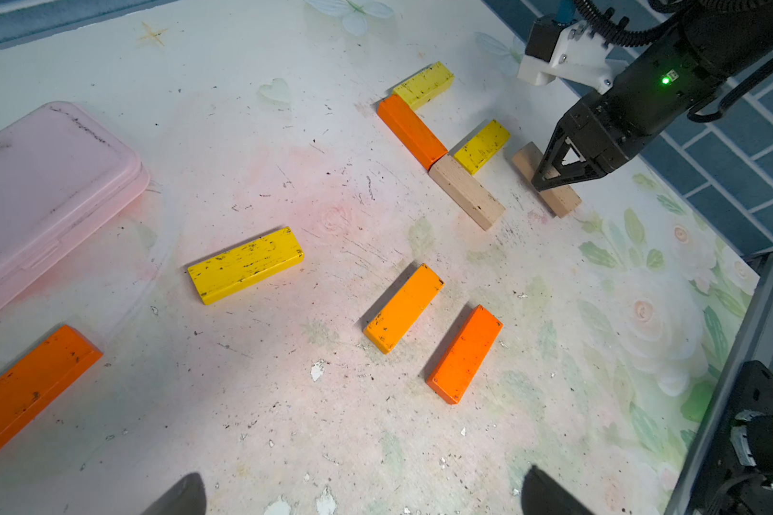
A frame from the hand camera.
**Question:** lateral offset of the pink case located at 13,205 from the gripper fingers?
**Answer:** Left 24.5 cm.

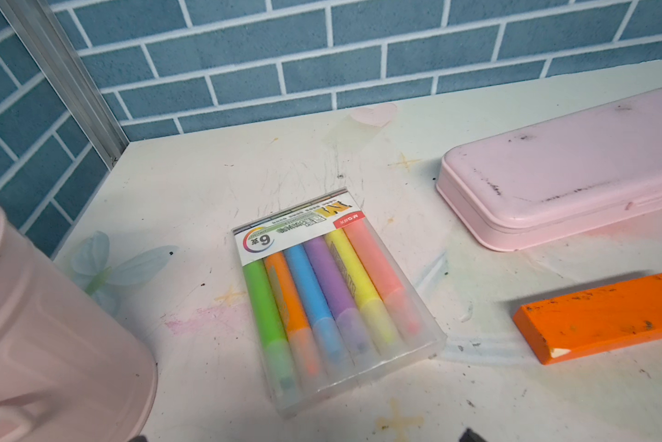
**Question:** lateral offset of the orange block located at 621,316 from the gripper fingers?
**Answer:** Right 16.6 cm.

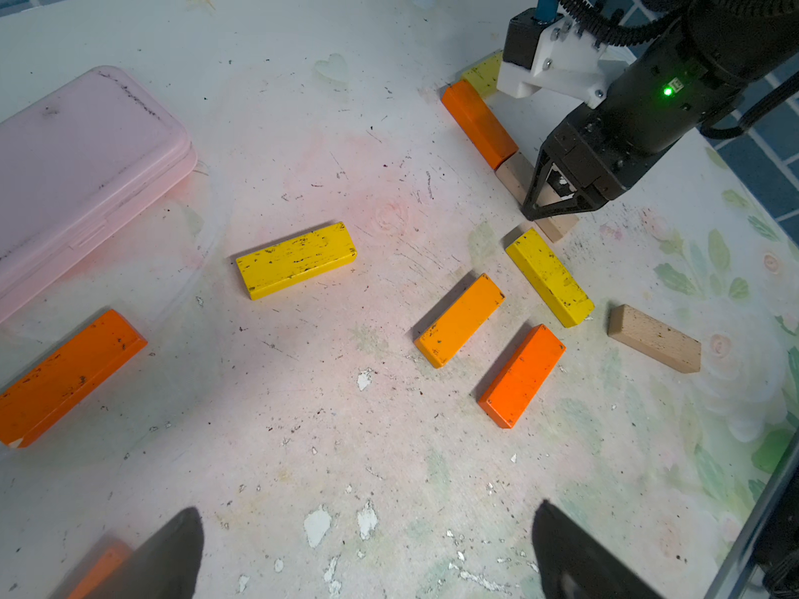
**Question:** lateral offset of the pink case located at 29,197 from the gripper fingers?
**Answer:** Left 21.6 cm.

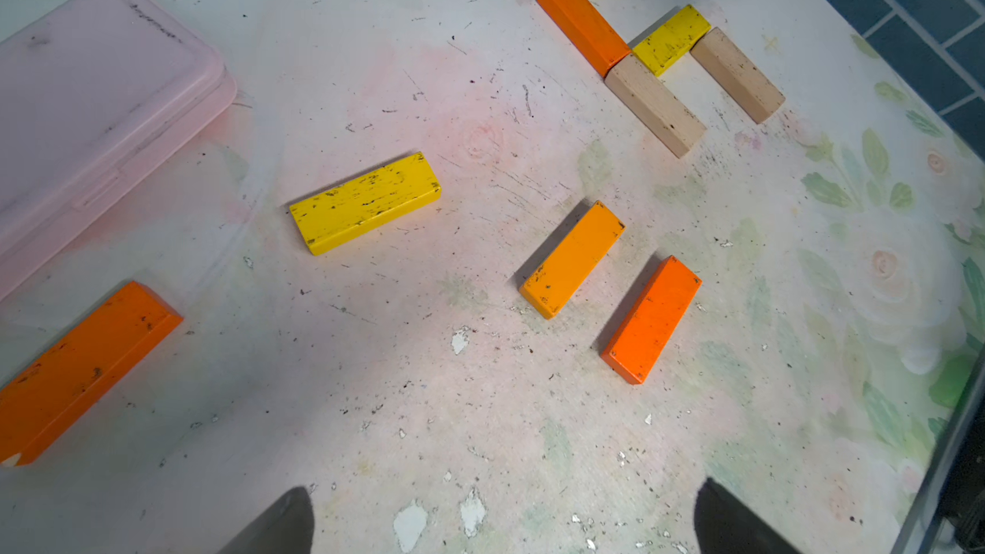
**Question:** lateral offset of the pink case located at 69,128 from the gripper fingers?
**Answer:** Left 22.9 cm.

